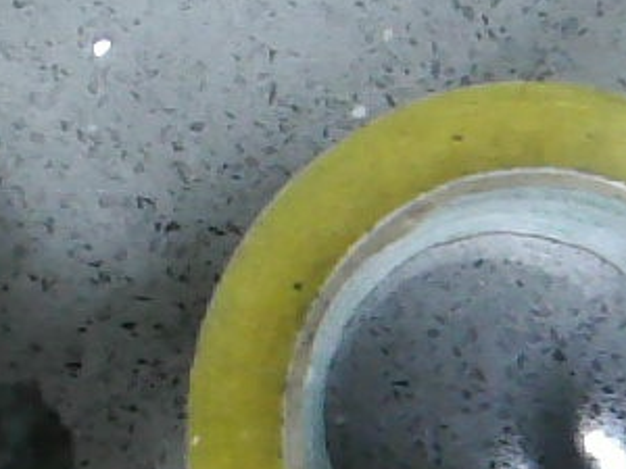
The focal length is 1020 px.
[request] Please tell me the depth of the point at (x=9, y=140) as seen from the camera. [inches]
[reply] Looking through the camera, the point at (x=9, y=140) is about 8.8 in away.
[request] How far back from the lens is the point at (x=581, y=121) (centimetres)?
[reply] The point at (x=581, y=121) lies at roughly 15.5 cm from the camera.
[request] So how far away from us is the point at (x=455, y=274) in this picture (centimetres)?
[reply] Measured from the camera, the point at (x=455, y=274) is 21.1 cm away.
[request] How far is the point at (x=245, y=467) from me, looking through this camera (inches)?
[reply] Relative to the camera, the point at (x=245, y=467) sits at a depth of 6.1 in.
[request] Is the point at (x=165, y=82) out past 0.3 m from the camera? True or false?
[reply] False.
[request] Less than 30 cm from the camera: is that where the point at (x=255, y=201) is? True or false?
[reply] True.
